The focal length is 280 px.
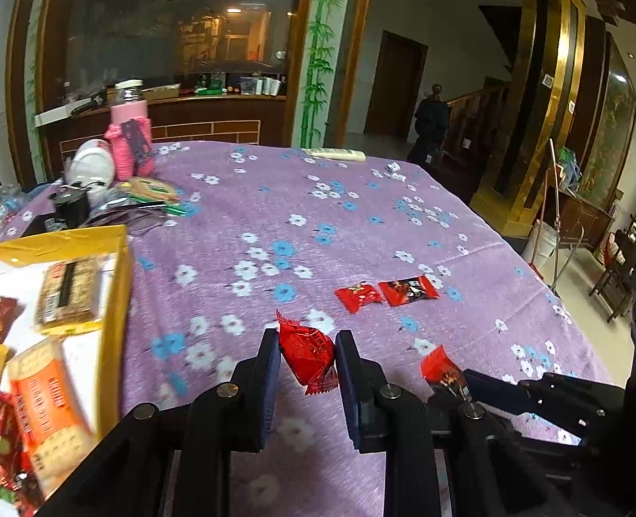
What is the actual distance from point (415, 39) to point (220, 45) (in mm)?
4242

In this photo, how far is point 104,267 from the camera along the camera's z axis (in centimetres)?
22.1

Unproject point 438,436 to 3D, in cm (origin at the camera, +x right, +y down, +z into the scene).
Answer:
(3.5, 5.1, 6.3)

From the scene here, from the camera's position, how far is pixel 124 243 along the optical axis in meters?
0.22

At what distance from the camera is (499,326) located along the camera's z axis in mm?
268

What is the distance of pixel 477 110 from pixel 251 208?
364.4 centimetres

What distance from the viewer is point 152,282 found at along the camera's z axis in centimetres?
23.4

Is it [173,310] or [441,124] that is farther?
[441,124]

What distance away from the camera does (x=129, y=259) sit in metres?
0.22

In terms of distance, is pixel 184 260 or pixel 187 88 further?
pixel 187 88

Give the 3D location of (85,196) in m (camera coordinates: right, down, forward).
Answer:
(-0.303, -0.084, 0.264)

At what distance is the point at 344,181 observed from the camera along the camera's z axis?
50.7cm

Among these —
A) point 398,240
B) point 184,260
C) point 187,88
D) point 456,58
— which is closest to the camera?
point 184,260

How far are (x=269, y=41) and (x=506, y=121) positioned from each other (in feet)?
5.88

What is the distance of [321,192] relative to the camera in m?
0.45

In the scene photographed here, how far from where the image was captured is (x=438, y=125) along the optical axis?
8.694 ft

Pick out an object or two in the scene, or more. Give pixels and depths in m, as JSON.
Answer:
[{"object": "pink-sleeved jar", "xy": [129, 133], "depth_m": 0.330}, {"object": "round red candy", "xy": [308, 355], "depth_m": 0.111}]

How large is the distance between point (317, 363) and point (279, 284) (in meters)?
0.17
